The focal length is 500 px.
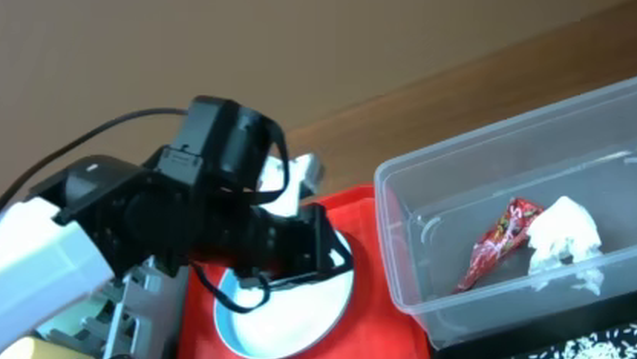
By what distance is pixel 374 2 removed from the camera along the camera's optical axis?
67.9 centimetres

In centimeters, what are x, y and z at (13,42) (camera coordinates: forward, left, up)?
(72.2, 40.4, 18.2)

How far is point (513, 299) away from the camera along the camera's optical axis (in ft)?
1.35

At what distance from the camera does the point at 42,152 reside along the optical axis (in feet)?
2.81

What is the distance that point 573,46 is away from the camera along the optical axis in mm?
663

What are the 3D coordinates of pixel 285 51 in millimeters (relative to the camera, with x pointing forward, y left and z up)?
(730, 44, 183)

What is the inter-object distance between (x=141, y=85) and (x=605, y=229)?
65.1 centimetres

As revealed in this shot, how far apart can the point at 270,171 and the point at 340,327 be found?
198mm

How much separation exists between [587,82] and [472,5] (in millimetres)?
189

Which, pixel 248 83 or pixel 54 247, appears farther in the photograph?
pixel 248 83

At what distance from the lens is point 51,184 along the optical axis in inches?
13.67

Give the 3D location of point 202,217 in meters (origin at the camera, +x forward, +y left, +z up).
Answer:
(0.366, 0.081, -0.027)

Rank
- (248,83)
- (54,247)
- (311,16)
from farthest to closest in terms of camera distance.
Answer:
(248,83) → (311,16) → (54,247)

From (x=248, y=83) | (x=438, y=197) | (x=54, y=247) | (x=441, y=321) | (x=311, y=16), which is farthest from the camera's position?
(x=248, y=83)

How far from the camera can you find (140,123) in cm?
81.9

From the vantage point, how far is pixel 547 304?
0.42 metres

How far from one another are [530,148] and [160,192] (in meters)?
0.38

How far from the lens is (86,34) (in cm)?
71.4

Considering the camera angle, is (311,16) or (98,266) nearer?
(98,266)

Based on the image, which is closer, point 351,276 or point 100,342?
point 351,276

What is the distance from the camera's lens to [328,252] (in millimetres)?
441

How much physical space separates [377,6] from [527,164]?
0.31 meters

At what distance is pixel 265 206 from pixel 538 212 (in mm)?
286
